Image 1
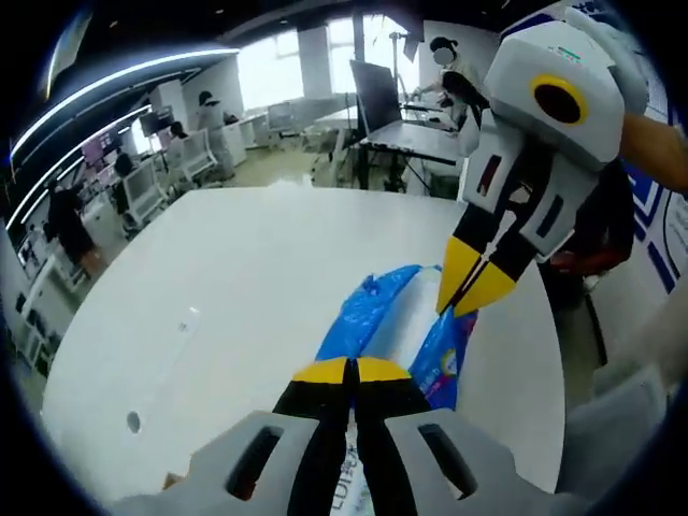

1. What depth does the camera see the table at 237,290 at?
about 352 mm
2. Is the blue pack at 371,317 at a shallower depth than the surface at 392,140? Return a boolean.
true
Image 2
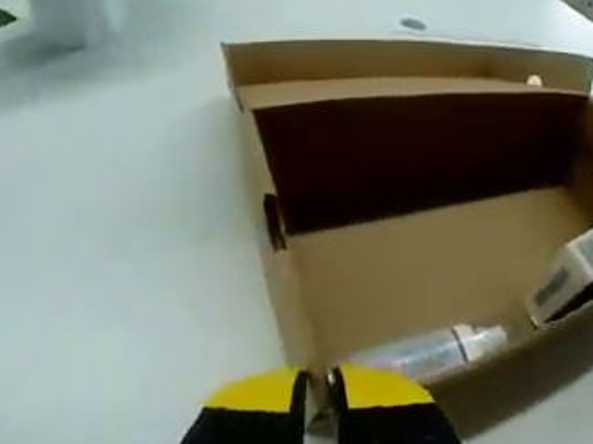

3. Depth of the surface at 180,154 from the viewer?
about 301 mm
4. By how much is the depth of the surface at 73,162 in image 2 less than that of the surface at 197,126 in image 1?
2012 mm
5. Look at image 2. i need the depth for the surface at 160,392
about 189 mm
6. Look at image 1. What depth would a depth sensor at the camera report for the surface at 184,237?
about 496 mm
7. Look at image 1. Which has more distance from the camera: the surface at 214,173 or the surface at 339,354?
the surface at 214,173
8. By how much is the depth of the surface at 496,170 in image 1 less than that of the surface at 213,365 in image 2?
98 mm
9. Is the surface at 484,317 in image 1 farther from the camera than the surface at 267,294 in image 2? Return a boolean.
true
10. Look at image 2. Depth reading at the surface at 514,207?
about 279 mm
